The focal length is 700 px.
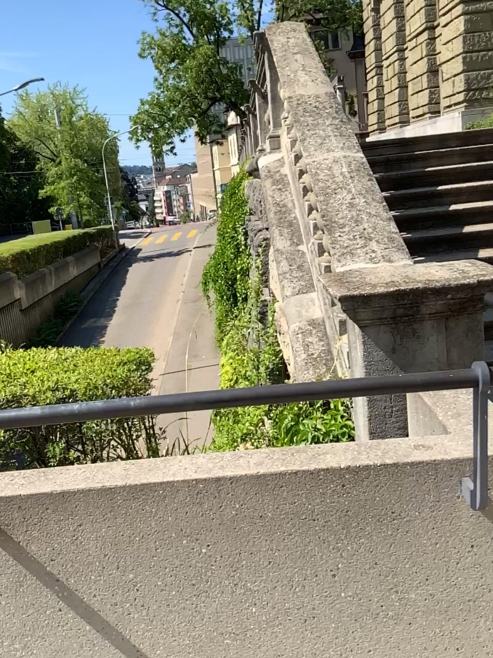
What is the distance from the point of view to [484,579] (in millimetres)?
2041

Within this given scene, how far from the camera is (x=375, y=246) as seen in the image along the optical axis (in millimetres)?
3247

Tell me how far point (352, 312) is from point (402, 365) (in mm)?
311

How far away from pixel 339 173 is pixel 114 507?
2.41m

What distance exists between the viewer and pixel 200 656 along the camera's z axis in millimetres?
2079

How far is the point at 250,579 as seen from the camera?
2.02 meters

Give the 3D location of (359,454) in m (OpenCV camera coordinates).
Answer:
(0.32, 0.35, 2.01)

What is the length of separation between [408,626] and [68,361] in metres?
1.70

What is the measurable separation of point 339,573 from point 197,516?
43cm

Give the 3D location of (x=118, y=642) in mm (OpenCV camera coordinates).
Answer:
(-372, 907, 2065)

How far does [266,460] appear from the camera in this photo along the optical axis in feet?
6.54

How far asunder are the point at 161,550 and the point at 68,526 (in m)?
0.27

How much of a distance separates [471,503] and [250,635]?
735mm

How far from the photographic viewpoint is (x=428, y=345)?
279 centimetres

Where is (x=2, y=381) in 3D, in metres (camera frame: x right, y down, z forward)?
(-1.07, 0.23, 3.05)

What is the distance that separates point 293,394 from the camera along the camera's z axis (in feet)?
5.09

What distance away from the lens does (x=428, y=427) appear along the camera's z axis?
7.49 ft

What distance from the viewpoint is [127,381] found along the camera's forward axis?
9.88 feet
